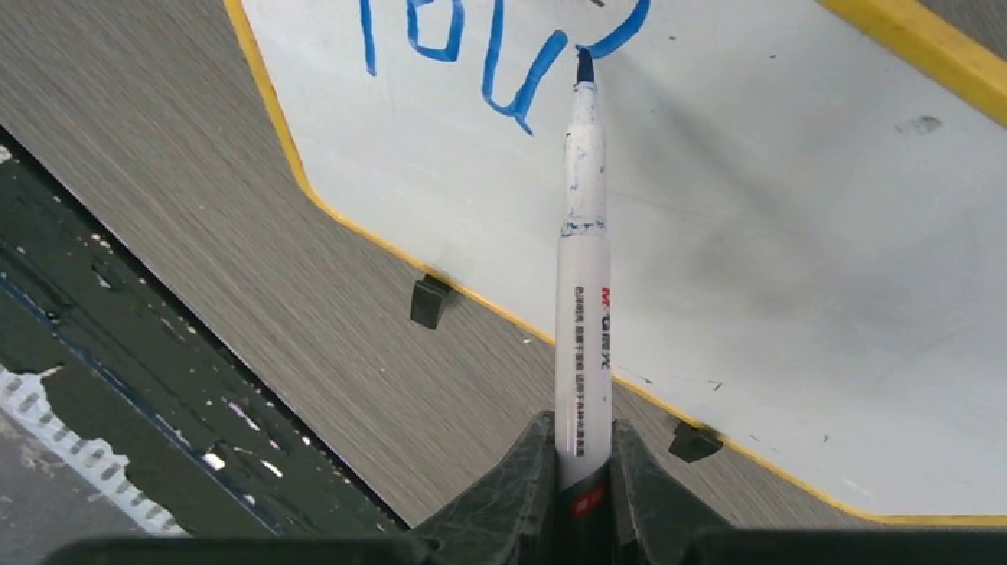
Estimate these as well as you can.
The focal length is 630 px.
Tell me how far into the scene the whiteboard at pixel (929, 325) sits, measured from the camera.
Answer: approx. 14.7 centimetres
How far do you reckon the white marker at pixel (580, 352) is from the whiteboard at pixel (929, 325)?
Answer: approx. 8.8 centimetres
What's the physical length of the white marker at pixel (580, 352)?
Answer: approx. 7.9 centimetres
